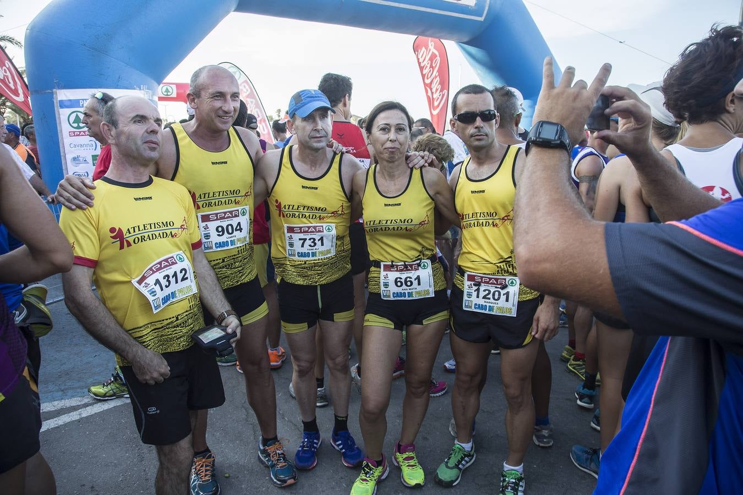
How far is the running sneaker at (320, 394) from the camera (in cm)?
361.5
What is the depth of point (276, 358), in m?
4.250
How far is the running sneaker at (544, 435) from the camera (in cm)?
300.4
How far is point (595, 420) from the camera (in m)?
3.162
